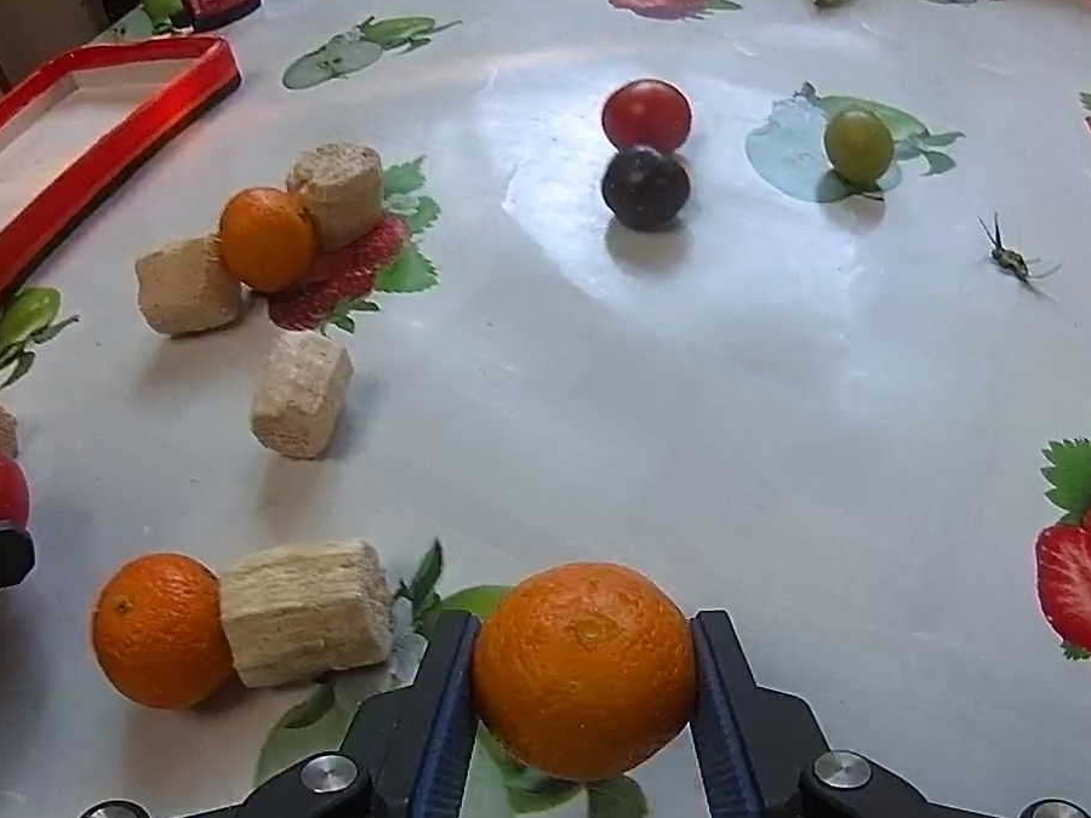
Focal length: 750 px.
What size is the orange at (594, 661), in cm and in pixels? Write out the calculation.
Actual span ≈ 3.3 cm
Endpoints: (503, 747), (666, 595)
Span in pixels = √((666 - 503)² + (747 - 595)²) = 223 px
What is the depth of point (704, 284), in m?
0.220
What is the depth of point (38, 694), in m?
0.155
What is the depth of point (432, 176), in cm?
26.9
